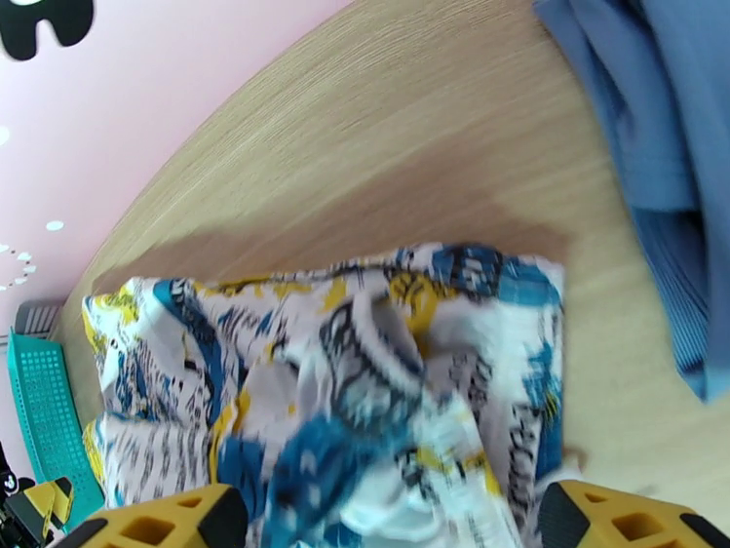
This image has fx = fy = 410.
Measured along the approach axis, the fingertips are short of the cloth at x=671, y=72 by 5.7 centimetres.
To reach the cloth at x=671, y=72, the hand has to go right.
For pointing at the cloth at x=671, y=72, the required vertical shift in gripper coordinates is up.
